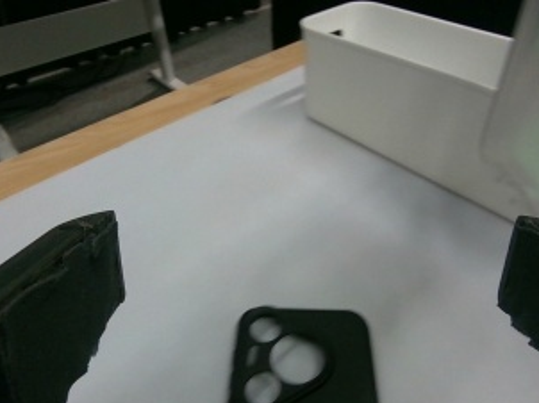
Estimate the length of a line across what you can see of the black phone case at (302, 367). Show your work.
Real size ≈ 7.5 cm
Endpoints: (232, 367), (372, 367)
Apparent size = 372 − 232 = 140 px
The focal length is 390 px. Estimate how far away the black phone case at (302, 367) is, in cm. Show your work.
Distance from the camera = focal length × real size / apparent size = 390 × 7.5 / 140 = 20.9 cm
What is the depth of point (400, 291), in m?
0.25
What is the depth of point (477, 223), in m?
0.30
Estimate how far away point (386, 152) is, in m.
0.35
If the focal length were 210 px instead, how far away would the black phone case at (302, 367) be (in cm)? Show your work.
Distance from the camera = focal length × real size / apparent size = 210 × 7.5 / 140 = 11.2 cm
